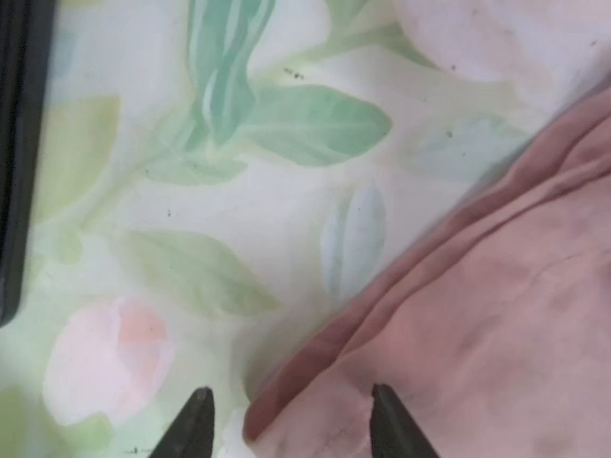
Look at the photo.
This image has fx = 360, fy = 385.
Prompt: Measure the straight-line distance from the dusty-pink soft T-shirt at (573, 311) to the spot at pixel (367, 75). [cm] Roughly is fine. Reply in plain English.
Response: roughly 9cm

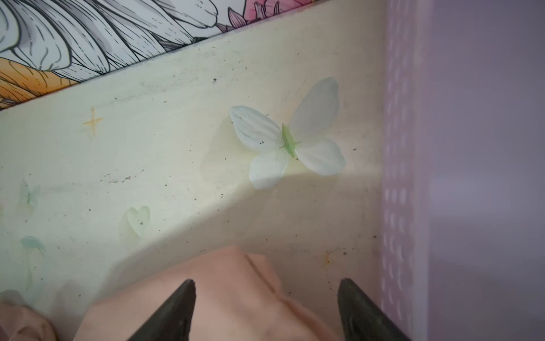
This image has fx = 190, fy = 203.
Prompt: Measure the straight-line distance from the spot at pixel (50, 278) to the white cloth flower at (283, 141). [cm] Roughly is fine. Reply in plain English.
Response: roughly 35cm

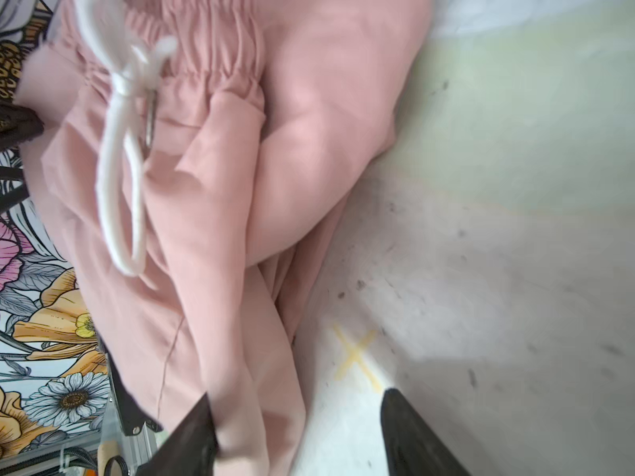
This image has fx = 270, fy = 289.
Prompt: Measure the straight-line distance from the spot at pixel (203, 98) to the table at (545, 206). [cm] Roughly is fine. Reply in plain English.
Response: roughly 11cm

